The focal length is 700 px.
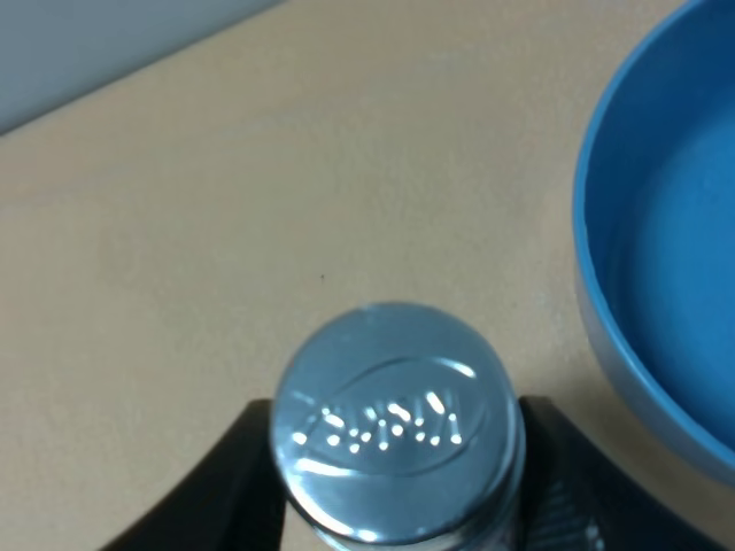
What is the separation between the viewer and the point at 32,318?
0.227 m

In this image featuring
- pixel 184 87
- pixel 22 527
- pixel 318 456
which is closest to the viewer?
pixel 318 456

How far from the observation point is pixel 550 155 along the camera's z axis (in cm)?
21.9

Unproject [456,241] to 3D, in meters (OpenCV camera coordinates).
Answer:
(0.027, -0.009, 0.211)

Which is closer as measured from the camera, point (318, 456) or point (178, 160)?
point (318, 456)

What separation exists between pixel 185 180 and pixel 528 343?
0.420 ft

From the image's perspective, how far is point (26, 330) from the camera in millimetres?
226

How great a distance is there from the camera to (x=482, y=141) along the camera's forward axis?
226mm

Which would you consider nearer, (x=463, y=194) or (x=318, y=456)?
(x=318, y=456)

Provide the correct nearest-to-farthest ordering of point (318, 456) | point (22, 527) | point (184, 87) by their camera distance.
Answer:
point (318, 456), point (22, 527), point (184, 87)

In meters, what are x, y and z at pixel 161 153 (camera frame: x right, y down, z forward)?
(-0.072, -0.042, 0.249)

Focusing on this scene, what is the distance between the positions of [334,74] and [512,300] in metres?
0.108

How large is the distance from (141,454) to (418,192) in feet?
0.372

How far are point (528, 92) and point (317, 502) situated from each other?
0.177m

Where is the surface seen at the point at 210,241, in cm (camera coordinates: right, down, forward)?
(-5.0, -0.9, 22.8)

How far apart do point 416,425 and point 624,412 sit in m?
0.108

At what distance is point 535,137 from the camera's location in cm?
22.3

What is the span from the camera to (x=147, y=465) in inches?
7.79

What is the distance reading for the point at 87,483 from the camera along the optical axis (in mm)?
199

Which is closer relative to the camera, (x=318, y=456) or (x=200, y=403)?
(x=318, y=456)

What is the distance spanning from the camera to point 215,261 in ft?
0.735

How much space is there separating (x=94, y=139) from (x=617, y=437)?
20.3cm

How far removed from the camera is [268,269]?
21.9 centimetres
